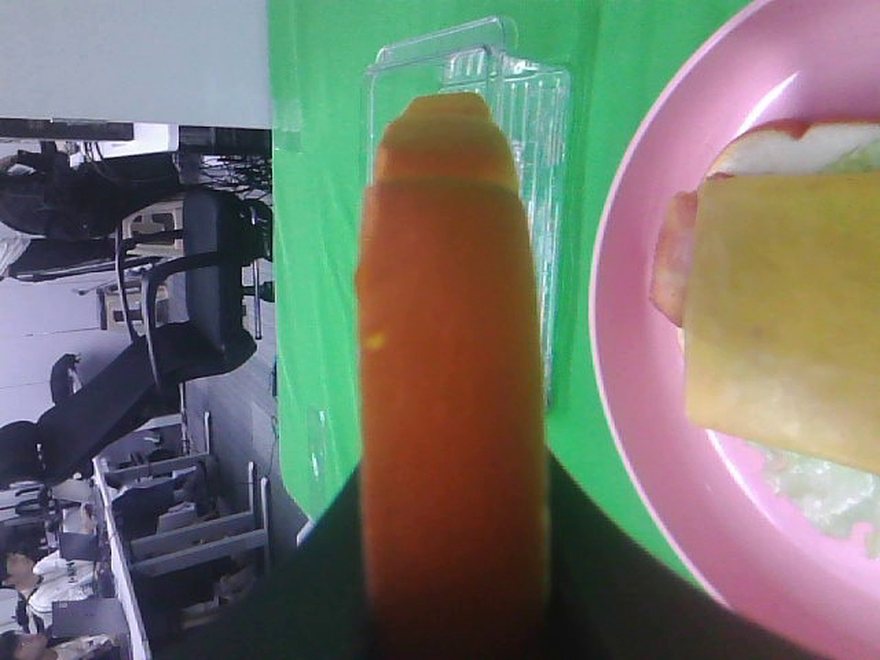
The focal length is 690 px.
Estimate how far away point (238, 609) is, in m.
0.070
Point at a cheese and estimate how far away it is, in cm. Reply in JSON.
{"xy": [784, 285], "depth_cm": 20.0}
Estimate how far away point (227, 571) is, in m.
3.443
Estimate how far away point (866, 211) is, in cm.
18.3
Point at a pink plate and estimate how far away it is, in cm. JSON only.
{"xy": [789, 58], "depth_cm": 22.0}
